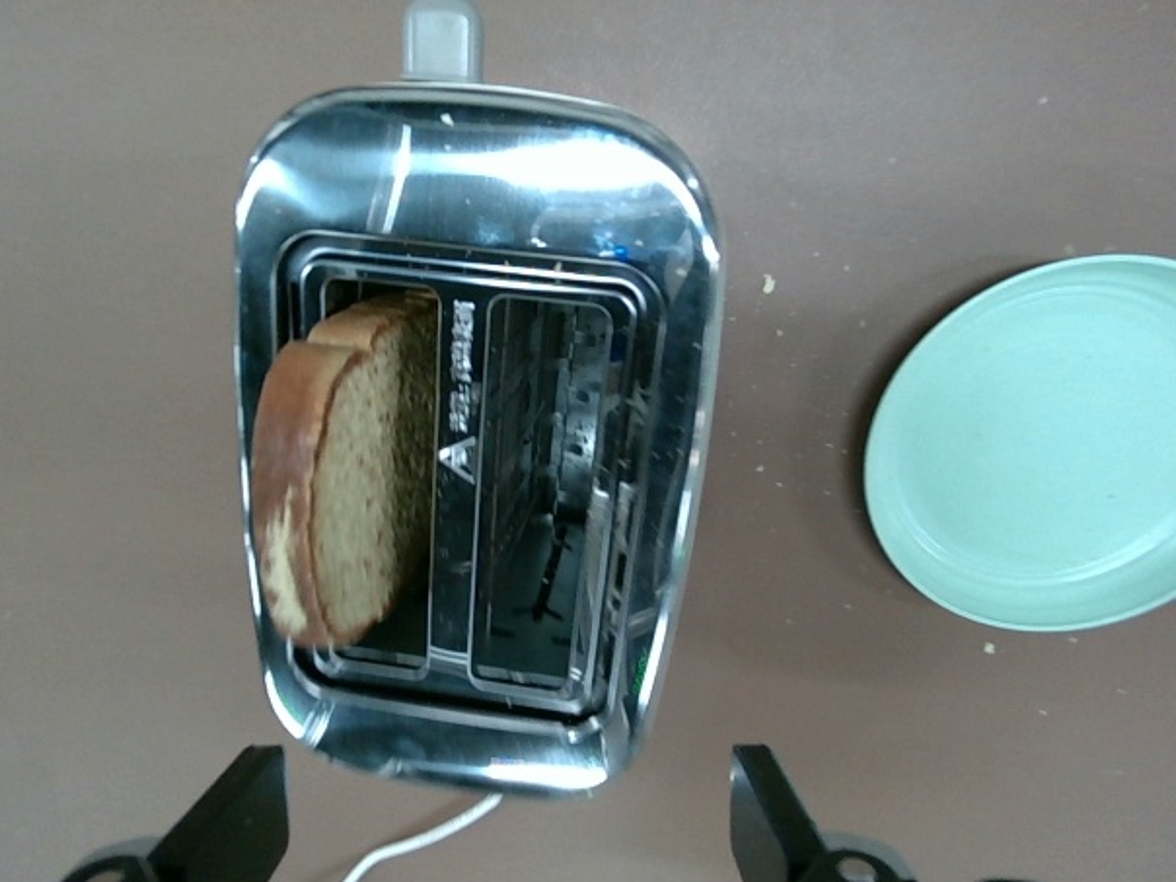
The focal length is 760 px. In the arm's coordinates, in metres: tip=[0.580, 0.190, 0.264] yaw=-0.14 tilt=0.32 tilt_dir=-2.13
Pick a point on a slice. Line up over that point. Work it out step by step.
Slice: at (343, 458)
Spot straight below the gripper: (605, 404)
Offset right in the picture ≈ -0.061 m
Offset up in the picture ≈ 0.044 m, ignoring height (the point only appears below the landing spot because of the viewpoint)
Picture right, in the arm's axes = (cos(yaw), sin(yaw)) = (cos(-0.14), sin(-0.14)) = (0.990, -0.140)
Picture up, in the arm's axes = (-sin(yaw), cos(yaw)) = (0.140, 0.990)
Move = offset right × picture right + offset up × picture up = -0.061 × (0.990, -0.140) + 0.044 × (0.140, 0.990) = (-0.054, 0.052) m
Target = tip + move = (0.580, 0.190) + (-0.054, 0.052) = (0.526, 0.242) m
Distance to move = √((-0.054)² + 0.052²) = 0.075 m
Lined up already (within 0.02 m)? 0.075 ≥ 0.02, so no
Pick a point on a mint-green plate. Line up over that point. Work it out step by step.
Mint-green plate: at (1023, 448)
Spot straight below the gripper: (605, 404)
Offset right in the picture ≈ 0.220 m
Offset up in the picture ≈ -0.020 m
Picture right, in the arm's axes = (cos(yaw), sin(yaw)) = (cos(-0.14), sin(-0.14)) = (0.990, -0.140)
Picture up, in the arm's axes = (-sin(yaw), cos(yaw)) = (0.140, 0.990)
Move = offset right × picture right + offset up × picture up = 0.220 × (0.990, -0.140) + (-0.020) × (0.140, 0.990) = (0.215, -0.051) m
Target = tip + move = (0.580, 0.190) + (0.215, -0.051) = (0.795, 0.139) m
Distance to move = √(0.215² + (-0.051)²) = 0.221 m
Lined up already (within 0.02 m)? 0.221 ≥ 0.02, so no
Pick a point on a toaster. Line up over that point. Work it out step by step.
Toaster: at (555, 228)
Spot straight below the gripper: (605, 404)
Offset right in the picture ≈ -0.002 m
Offset up in the picture ≈ 0.104 m
Picture right, in the arm's axes = (cos(yaw), sin(yaw)) = (cos(-0.14), sin(-0.14)) = (0.990, -0.140)
Picture up, in the arm's axes = (-sin(yaw), cos(yaw)) = (0.140, 0.990)
Move = offset right × picture right + offset up × picture up = -0.002 × (0.990, -0.140) + 0.104 × (0.140, 0.990) = (0.013, 0.103) m
Target = tip + move = (0.580, 0.190) + (0.013, 0.103) = (0.593, 0.293) m
Distance to move = √(0.013² + 0.103²) = 0.104 m
Lined up already (within 0.02 m)? 0.104 ≥ 0.02, so no
